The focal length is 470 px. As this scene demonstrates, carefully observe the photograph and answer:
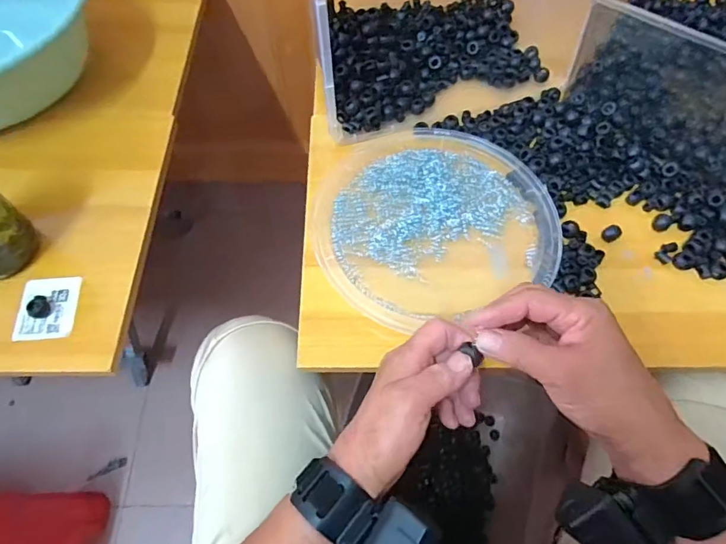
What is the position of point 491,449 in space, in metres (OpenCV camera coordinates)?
(0.231, 0.319, 0.837)

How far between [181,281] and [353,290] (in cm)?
69.7

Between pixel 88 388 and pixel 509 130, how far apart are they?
88.8 centimetres

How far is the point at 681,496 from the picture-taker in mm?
262

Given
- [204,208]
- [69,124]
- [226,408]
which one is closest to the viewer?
[226,408]

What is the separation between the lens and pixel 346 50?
531 mm

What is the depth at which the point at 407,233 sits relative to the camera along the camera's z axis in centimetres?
45.5

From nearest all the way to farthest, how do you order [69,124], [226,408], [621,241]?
[226,408]
[621,241]
[69,124]

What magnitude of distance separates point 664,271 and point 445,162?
0.792ft

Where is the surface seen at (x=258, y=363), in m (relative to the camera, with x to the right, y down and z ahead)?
(-0.091, 0.080, 0.405)

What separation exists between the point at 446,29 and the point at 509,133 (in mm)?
165

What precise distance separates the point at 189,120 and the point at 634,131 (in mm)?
1066

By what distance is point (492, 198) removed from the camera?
47.7 cm

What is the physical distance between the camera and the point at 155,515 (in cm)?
82.8

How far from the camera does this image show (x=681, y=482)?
0.262 m

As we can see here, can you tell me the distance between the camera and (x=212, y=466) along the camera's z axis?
38.4 cm

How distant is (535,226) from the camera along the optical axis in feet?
1.523

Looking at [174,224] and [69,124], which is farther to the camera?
[174,224]

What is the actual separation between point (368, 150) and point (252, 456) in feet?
1.076

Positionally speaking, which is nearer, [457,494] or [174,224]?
[457,494]

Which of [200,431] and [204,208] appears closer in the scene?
[200,431]

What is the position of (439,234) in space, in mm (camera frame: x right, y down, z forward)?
(75, -36, 456)

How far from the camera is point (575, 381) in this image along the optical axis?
272 millimetres
